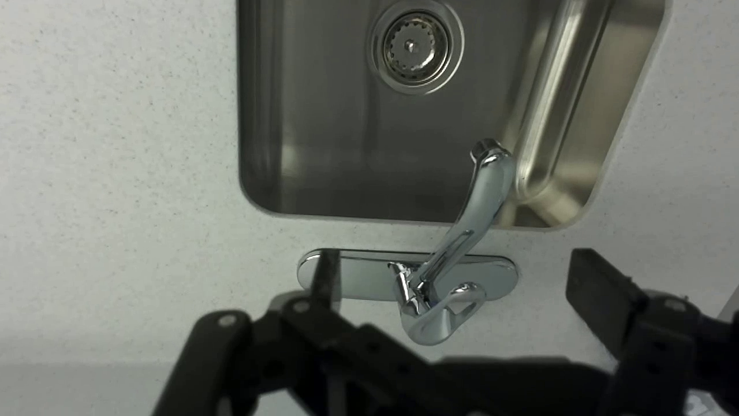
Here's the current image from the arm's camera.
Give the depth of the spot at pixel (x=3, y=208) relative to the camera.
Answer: 399mm
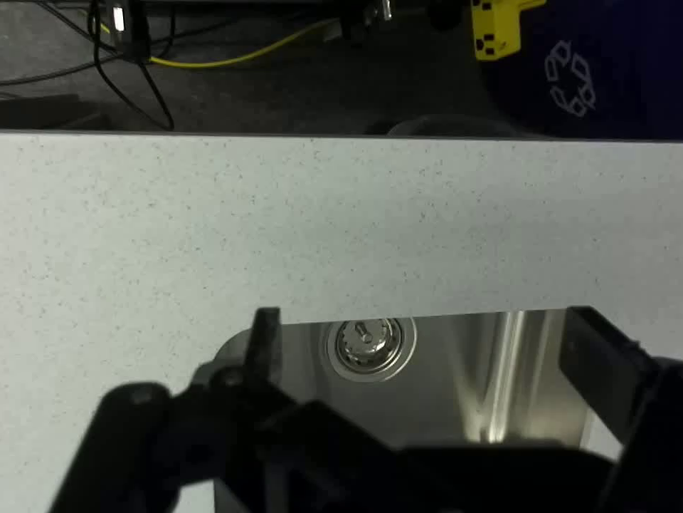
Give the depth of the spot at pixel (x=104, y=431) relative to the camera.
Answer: 95mm
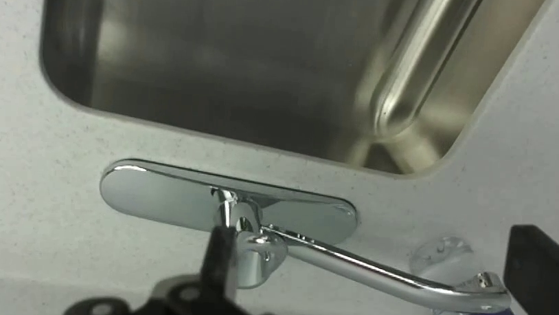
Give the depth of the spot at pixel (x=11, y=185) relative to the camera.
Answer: 439mm
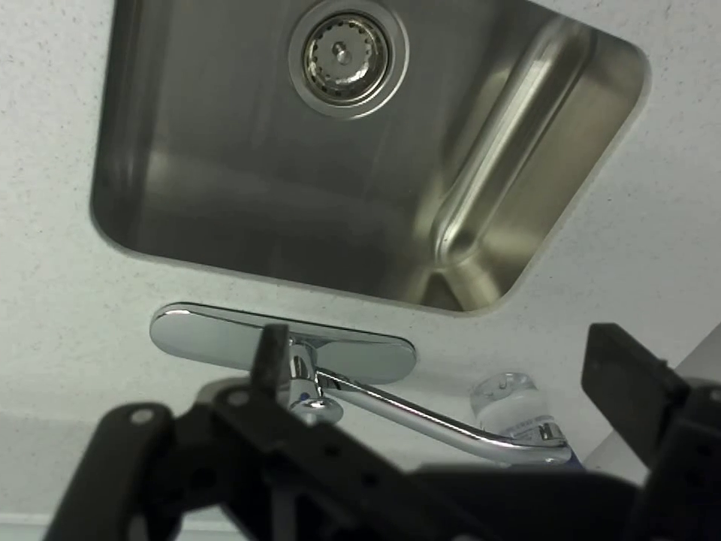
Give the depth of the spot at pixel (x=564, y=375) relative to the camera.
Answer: 628mm
